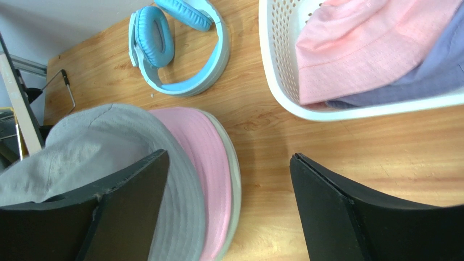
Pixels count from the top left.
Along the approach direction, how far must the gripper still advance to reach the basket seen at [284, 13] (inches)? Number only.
11.2
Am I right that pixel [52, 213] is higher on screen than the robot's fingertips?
no
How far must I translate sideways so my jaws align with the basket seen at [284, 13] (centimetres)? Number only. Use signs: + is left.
-8.5
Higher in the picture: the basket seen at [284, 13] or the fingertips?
the basket seen at [284, 13]
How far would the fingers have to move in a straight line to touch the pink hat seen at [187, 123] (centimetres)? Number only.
11.8
